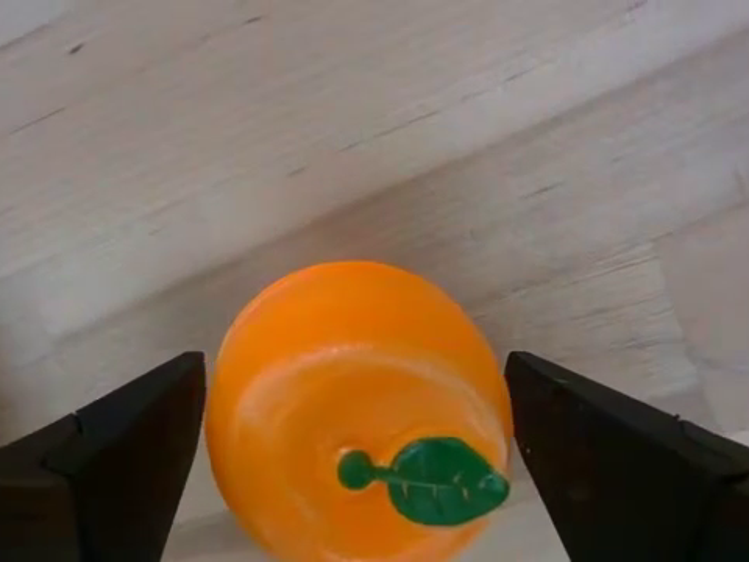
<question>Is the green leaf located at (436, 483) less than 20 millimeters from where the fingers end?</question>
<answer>No.</answer>
